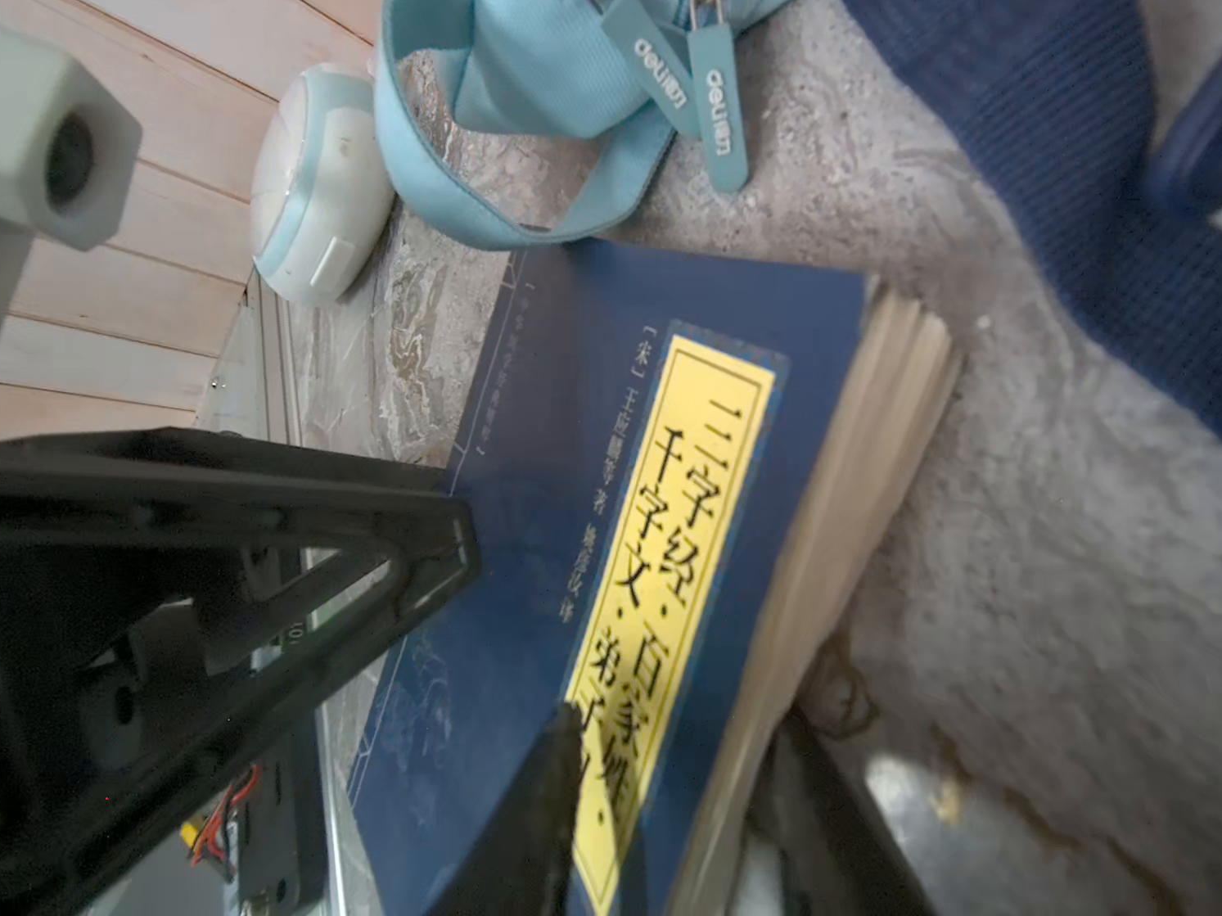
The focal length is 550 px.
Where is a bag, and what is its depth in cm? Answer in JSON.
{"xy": [487, 0], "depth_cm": 11.3}
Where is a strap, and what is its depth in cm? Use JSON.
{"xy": [426, 13], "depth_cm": 11.4}
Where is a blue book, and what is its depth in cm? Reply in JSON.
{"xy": [705, 406], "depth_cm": 9.3}
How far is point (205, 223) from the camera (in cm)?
40.9
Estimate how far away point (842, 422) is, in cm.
7.9
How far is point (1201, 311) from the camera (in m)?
0.064
